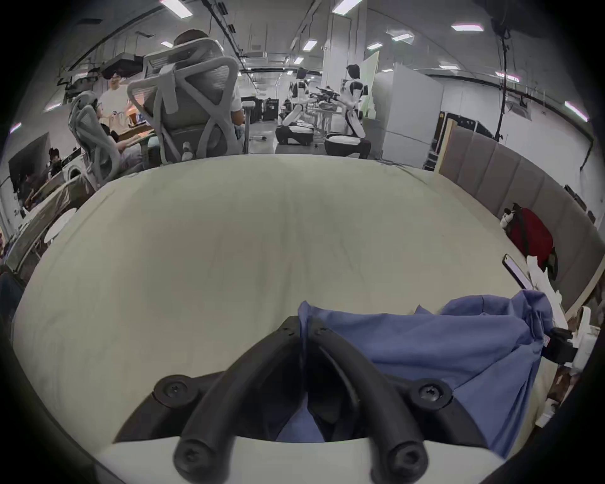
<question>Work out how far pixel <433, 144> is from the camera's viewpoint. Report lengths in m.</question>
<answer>3.10 m</answer>
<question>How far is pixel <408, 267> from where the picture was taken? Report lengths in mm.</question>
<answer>264 mm</answer>
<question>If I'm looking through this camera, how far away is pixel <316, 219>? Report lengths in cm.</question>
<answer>34 cm</answer>
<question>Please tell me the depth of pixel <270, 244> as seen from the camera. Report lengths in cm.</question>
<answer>28 cm</answer>
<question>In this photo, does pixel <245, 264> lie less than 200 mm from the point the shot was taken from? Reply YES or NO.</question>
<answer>NO</answer>
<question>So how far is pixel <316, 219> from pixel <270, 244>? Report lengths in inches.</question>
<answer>4 in</answer>
